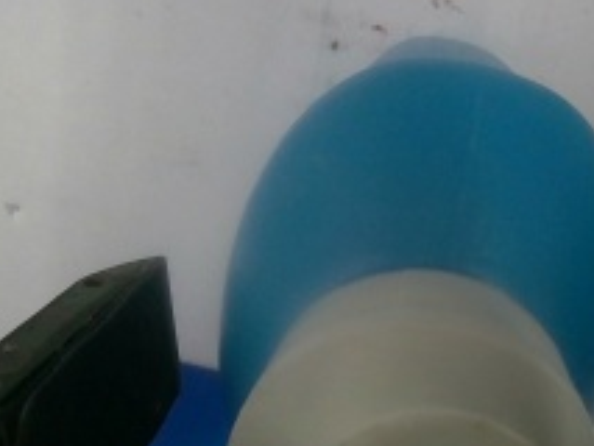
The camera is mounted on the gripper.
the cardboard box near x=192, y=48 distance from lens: not in the image
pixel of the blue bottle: x=430, y=207
